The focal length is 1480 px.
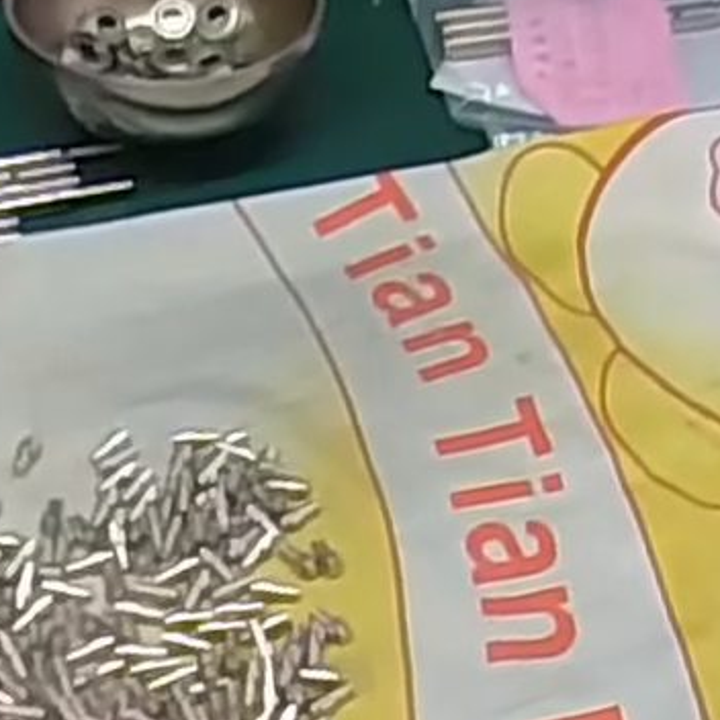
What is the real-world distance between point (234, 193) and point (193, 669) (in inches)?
7.45

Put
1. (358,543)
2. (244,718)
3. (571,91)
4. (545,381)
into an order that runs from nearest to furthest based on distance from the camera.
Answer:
(244,718) < (358,543) < (545,381) < (571,91)

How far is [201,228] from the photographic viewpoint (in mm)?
499

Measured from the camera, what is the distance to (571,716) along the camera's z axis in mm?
373

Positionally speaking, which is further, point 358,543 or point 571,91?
point 571,91

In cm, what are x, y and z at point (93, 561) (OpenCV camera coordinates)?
(-7.2, 5.4, 40.6)

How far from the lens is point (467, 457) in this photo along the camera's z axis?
0.436 metres

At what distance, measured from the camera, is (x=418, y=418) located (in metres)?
0.447

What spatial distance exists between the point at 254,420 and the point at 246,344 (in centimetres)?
3.2

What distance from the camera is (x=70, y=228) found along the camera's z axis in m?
0.499

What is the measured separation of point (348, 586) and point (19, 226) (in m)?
0.185

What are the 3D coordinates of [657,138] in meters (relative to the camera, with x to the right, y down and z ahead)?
(0.105, -0.079, 0.519)

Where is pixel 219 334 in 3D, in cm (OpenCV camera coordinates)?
(-4.4, -0.8, 47.1)

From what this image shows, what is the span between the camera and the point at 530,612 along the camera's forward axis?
1.291 ft

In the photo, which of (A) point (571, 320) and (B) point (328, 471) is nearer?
(B) point (328, 471)

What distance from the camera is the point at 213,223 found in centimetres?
50.0

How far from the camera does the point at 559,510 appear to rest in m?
0.421

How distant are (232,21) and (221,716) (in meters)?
0.293

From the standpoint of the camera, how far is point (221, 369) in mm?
461

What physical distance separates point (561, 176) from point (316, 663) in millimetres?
210

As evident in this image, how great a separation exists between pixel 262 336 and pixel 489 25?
7.56 inches

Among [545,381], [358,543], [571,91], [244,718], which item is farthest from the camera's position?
[571,91]

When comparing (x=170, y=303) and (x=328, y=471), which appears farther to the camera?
(x=170, y=303)
